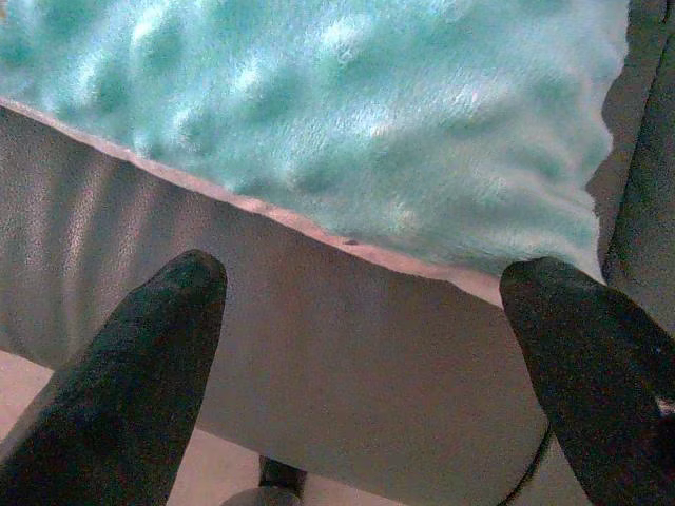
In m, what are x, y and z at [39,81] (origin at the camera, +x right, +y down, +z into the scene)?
(-0.079, -0.044, 0.112)

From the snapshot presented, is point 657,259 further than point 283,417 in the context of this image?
No

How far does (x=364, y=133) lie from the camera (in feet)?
0.268

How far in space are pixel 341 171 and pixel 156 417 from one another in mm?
55

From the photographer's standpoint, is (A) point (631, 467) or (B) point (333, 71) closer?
(A) point (631, 467)

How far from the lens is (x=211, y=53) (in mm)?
91

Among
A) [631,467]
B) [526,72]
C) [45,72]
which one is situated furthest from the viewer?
[45,72]

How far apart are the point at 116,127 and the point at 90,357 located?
0.073 metres

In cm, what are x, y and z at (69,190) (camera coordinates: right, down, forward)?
(-10.2, -2.2, 16.2)

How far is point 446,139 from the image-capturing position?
8.2 cm

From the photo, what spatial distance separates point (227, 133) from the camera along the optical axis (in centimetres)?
9.5

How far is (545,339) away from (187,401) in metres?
0.068

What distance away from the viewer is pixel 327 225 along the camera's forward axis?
0.095 metres

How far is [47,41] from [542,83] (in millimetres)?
115

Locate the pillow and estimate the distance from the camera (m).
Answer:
(348,117), 0.083 m

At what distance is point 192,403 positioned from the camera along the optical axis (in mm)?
78

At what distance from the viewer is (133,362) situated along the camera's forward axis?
6.0 cm

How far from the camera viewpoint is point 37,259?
168 millimetres
